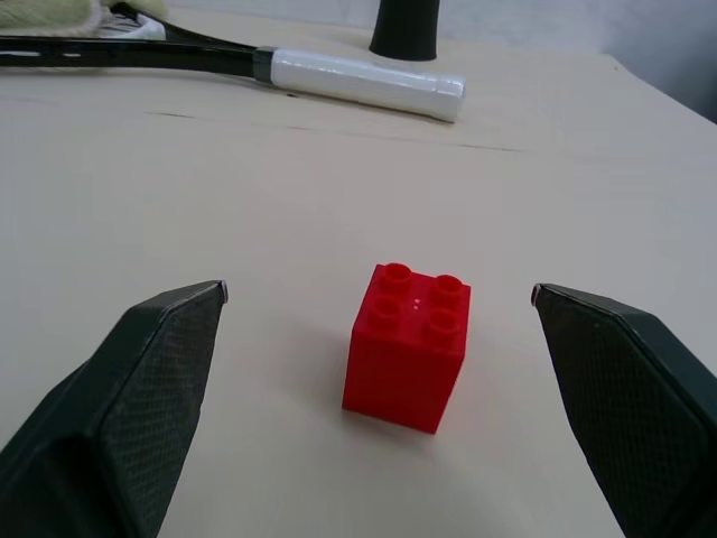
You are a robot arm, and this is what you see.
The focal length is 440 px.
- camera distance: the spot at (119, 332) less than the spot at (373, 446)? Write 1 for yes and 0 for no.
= 1
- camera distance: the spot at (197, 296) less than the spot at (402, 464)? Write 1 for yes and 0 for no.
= 1
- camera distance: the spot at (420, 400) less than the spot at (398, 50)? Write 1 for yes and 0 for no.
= 1
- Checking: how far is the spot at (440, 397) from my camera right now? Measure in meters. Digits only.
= 0.124
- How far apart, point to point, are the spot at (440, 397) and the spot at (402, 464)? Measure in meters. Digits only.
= 0.022
